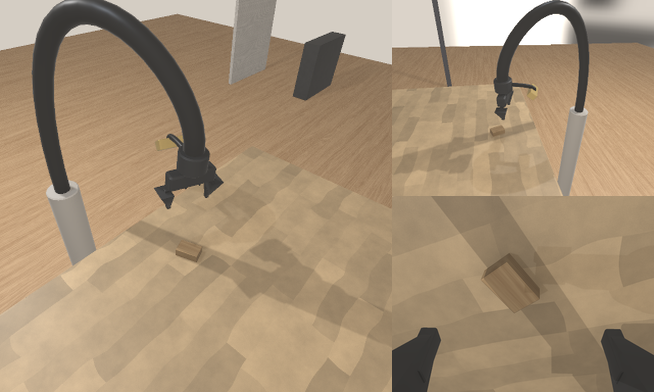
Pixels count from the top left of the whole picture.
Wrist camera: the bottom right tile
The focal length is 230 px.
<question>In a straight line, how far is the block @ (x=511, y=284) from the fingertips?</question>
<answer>About 0.111m</answer>
